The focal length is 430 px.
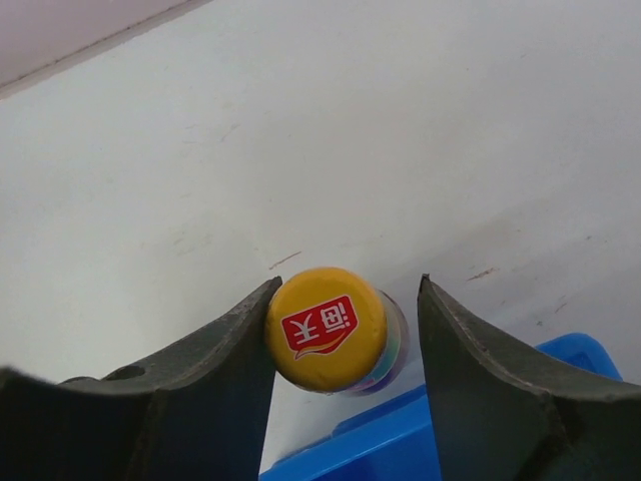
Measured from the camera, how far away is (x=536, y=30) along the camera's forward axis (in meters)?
0.33

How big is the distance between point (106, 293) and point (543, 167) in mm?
336

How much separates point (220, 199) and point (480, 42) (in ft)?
0.79

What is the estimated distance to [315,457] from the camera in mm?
204

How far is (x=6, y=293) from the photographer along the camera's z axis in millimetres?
345

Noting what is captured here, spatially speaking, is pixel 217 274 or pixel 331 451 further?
pixel 217 274

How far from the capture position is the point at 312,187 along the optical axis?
0.33 metres

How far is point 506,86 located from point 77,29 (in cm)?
39.4

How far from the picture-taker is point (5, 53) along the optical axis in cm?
42.0

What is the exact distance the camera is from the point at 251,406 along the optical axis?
0.10 metres

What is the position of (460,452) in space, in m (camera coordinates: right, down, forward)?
(0.028, 0.043, 0.085)

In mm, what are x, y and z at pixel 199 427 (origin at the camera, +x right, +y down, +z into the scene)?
(-18, 28, 67)

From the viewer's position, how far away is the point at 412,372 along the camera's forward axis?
0.28 m

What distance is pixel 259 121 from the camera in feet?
1.15

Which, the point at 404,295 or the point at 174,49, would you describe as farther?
the point at 174,49

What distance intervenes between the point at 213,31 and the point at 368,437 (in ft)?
1.13

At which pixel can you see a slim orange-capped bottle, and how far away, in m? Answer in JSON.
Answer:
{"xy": [327, 326], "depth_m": 0.113}

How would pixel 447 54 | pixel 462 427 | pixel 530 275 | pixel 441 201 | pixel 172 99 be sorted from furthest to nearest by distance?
1. pixel 172 99
2. pixel 447 54
3. pixel 441 201
4. pixel 530 275
5. pixel 462 427
